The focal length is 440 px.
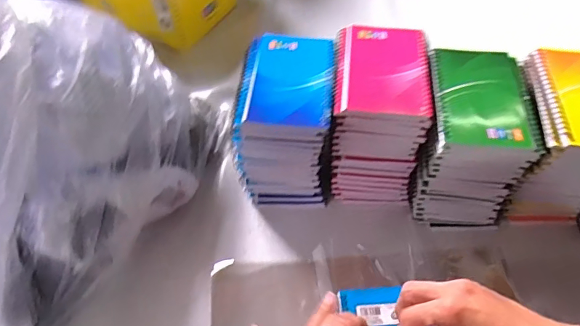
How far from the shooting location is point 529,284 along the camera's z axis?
1.587ft

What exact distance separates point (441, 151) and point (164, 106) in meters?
0.292

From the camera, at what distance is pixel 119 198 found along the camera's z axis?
17.15 inches

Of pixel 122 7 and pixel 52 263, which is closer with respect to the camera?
pixel 52 263

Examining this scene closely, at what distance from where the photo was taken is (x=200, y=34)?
2.263 ft

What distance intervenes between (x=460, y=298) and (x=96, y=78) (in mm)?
381

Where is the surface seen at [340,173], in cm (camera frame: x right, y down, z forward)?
(5.7, 1.2, 50.6)

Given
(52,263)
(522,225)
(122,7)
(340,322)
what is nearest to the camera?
(340,322)

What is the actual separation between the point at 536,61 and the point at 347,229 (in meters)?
0.264

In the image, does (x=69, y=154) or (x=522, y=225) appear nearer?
(x=69, y=154)

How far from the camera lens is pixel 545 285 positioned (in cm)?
48.1

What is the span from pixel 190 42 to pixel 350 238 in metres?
0.398

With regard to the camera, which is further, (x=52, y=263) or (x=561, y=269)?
(x=561, y=269)

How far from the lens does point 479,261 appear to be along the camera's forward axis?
497mm

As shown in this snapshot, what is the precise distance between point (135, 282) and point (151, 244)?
1.84 inches

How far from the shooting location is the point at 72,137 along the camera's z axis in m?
0.420

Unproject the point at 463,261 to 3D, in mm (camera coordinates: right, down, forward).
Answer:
(195, 111, 499)

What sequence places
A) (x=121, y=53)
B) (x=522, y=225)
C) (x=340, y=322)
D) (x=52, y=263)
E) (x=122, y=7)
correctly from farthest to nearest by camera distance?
(x=122, y=7), (x=522, y=225), (x=121, y=53), (x=52, y=263), (x=340, y=322)

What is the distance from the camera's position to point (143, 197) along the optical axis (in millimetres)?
448

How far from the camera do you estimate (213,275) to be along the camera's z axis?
47.9 cm

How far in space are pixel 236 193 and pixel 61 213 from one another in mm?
196

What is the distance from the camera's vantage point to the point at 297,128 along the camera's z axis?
42.0 centimetres

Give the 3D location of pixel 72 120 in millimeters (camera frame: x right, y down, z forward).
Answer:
(-204, -39, 415)
